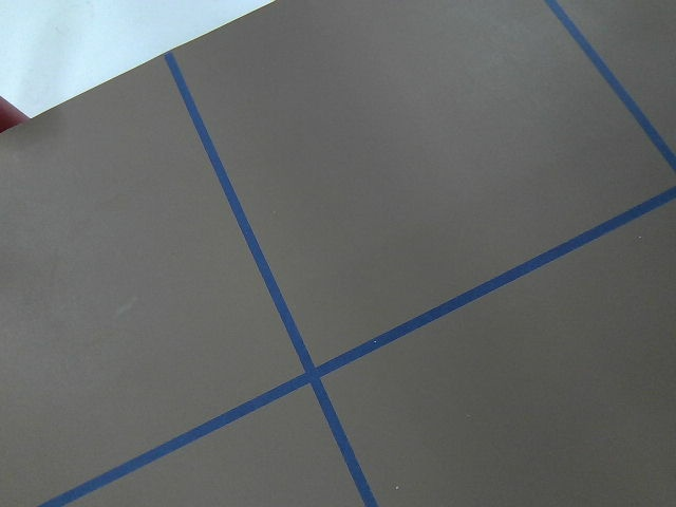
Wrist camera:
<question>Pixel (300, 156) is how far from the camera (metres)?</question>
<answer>0.509</answer>
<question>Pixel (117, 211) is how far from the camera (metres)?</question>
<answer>0.514</answer>
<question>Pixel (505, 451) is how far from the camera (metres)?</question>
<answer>0.422</answer>
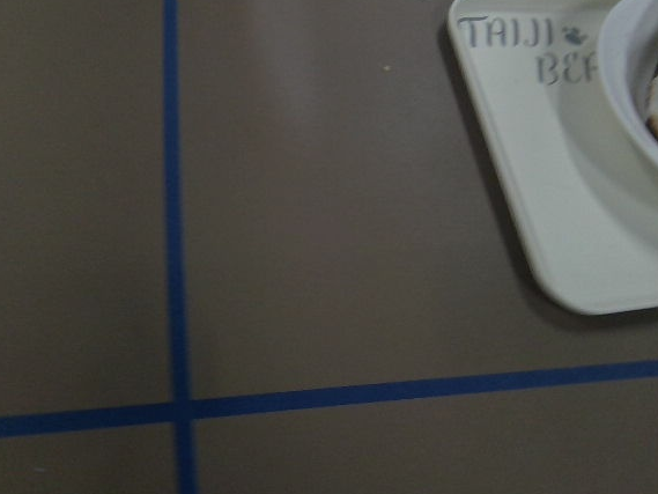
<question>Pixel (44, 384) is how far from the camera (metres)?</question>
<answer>0.283</answer>
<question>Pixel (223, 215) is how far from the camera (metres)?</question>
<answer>0.331</answer>
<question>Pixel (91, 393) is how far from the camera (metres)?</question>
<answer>0.284</answer>
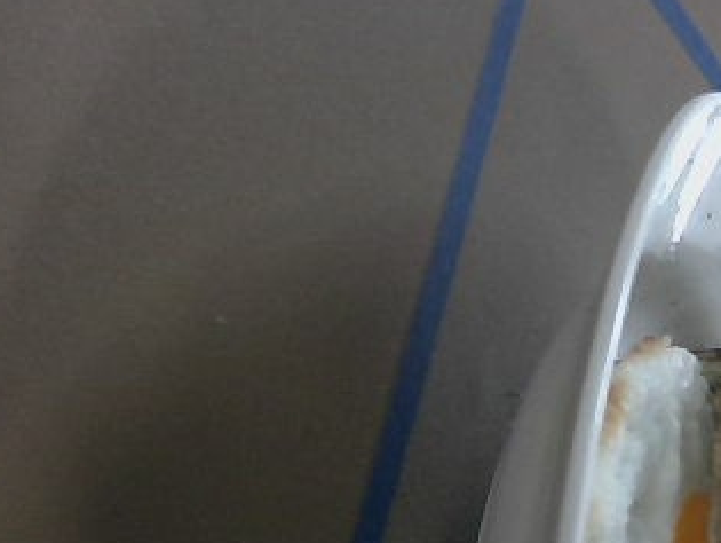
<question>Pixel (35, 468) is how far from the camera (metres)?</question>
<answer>0.184</answer>
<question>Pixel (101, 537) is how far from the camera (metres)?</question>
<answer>0.194</answer>
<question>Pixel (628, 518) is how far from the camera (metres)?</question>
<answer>0.176</answer>
